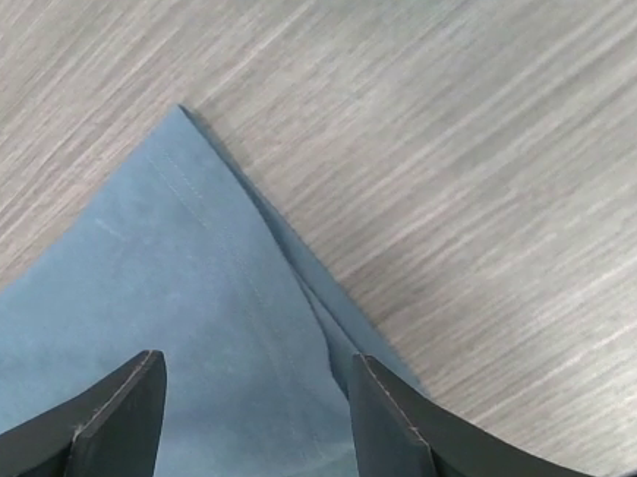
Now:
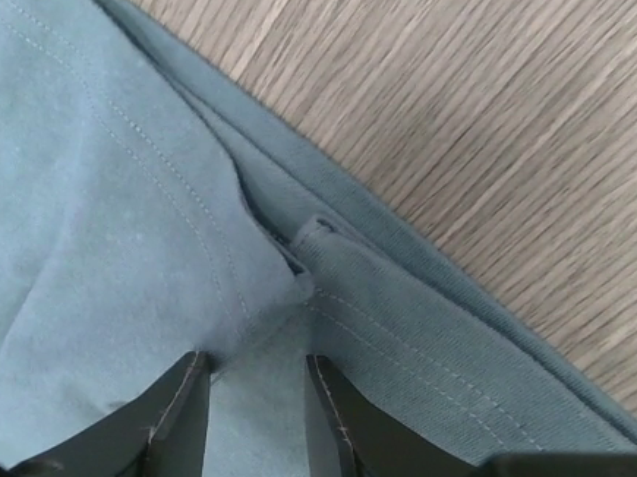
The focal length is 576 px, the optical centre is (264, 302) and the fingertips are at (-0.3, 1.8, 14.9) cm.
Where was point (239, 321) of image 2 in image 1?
[307, 448]
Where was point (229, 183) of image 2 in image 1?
[320, 354]
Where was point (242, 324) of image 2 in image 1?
[310, 451]
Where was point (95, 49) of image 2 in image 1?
[242, 231]
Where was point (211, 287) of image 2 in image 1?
[284, 419]
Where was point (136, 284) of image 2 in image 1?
[215, 406]
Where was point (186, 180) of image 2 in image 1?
[284, 341]
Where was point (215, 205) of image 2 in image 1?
[304, 365]
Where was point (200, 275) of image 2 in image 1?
[275, 409]
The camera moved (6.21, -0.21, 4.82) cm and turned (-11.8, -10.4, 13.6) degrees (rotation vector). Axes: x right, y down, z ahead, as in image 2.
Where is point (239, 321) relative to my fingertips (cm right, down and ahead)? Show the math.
Same point in image 1: (307, 448)
Lens distortion: small
Corrected for the turn = (307, 448) rotated by (11.8, 10.4, -13.6) degrees = (431, 303)
Shift in x = 431 - 239 = 192 px
Pixels from centre = 431 - 264 = 167 px
Depth = (focal length · move right - pixels from centre · move ahead) / shift = (576 · 6.21 - 167 · 4.82) / 192 = (3576.96 - 804.94) / 192 = 2772.02 / 192 = 14.4 cm
Right of the camera = (x - centre x) · depth / focal length = (239 - 264) · 14.4 / 576 = -0.6 cm
Down from the camera = (y - centre y) · depth / focal length = (321 - 302) · 14.4 / 576 = 0.5 cm
Offset = (right, down, depth) - fingertips = (-0.6, 0.5, 14.4) - (-0.3, 1.8, 14.9) = (-0.3, -1.3, -0.5) cm
Between the fingers? maybe
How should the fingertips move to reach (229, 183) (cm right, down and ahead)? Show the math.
Same point in image 1: (320, 354)
Lens distortion: small
Corrected for the turn = (320, 354) rotated by (11.8, 10.4, -13.6) degrees = (425, 207)
Shift in x = 425 - 229 = 196 px
Pixels from centre = 425 - 264 = 161 px
Depth = (focal length · move right - pixels from centre · move ahead) / shift = (576 · 6.21 - 161 · 4.82) / 196 = (3576.96 - 776.02) / 196 = 2800.94 / 196 = 14.3 cm
Right of the camera = (x - centre x) · depth / focal length = (229 - 264) · 14.3 / 576 = -0.9 cm
Down from the camera = (y - centre y) · depth / focal length = (183 - 302) · 14.3 / 576 = -3.0 cm
Offset = (right, down, depth) - fingertips = (-0.9, -3.0, 14.3) - (-0.3, 1.8, 14.9) = (-0.6, -4.8, -0.6) cm
Between the fingers? no
